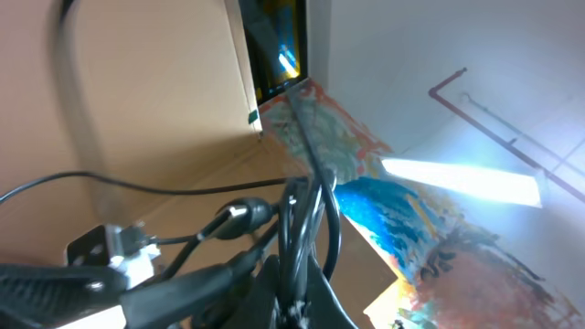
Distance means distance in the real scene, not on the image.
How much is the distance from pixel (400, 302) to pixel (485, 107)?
1.39 meters or so.

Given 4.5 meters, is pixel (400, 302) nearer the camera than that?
Yes

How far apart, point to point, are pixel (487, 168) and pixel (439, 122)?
The distance is about 0.44 meters.

